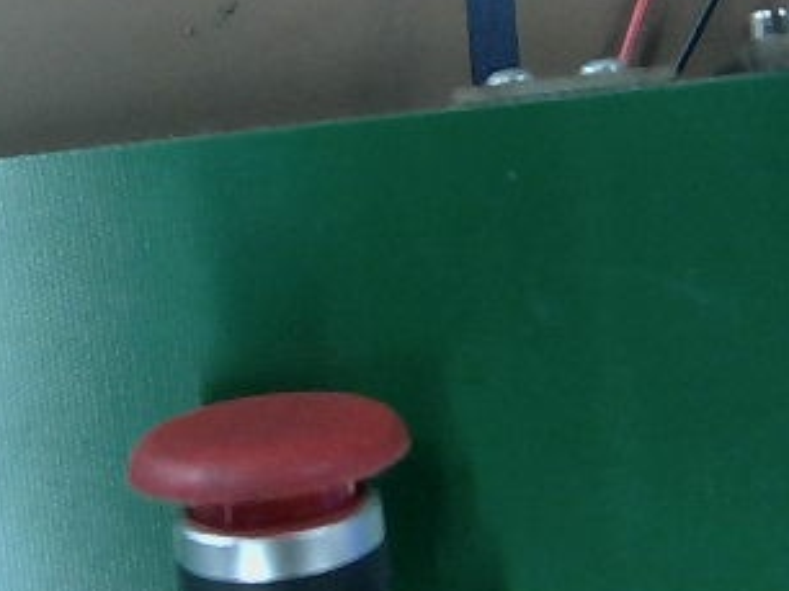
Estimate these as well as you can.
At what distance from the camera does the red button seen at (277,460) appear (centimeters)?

16.9 centimeters

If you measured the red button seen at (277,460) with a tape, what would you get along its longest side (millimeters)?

42 millimeters

